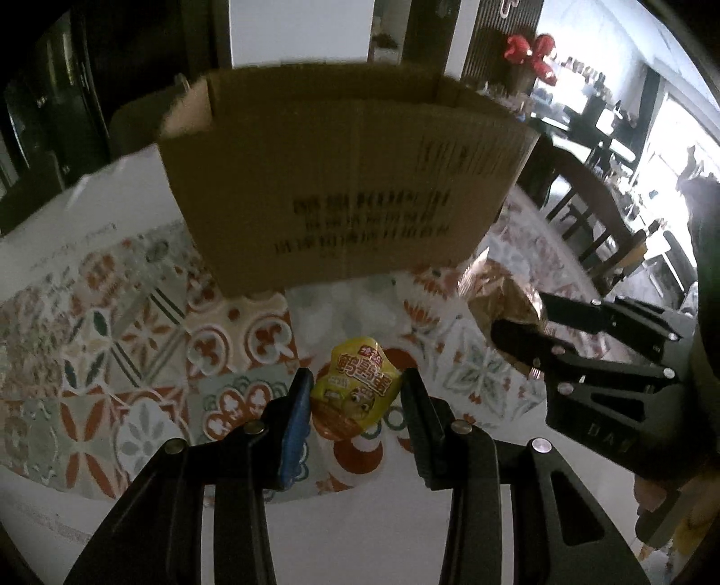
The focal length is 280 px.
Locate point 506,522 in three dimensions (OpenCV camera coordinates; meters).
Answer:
(0.114, 0.166, 0.140)

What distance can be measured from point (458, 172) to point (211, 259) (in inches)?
6.79

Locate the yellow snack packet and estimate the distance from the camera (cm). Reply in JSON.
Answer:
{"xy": [357, 389], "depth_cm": 11.2}

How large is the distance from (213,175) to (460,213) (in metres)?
0.168

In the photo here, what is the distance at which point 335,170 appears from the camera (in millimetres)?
135

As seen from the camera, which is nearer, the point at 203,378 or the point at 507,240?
the point at 203,378

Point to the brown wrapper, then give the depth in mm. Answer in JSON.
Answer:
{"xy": [500, 288], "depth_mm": 148}

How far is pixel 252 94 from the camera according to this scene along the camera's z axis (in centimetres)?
18.1

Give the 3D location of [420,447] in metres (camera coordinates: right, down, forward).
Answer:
(0.020, 0.045, 0.077)

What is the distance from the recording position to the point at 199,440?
0.158m

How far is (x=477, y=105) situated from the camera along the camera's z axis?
179 mm

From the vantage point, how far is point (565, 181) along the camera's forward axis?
1.330 feet

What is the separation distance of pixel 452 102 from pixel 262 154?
0.683ft

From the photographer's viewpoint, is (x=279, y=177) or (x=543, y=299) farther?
(x=543, y=299)

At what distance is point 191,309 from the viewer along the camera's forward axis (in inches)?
8.24

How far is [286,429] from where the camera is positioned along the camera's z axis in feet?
0.247

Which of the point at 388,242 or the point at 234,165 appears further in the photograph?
the point at 388,242

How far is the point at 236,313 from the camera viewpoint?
21.2 cm

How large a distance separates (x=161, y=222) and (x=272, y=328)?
213mm
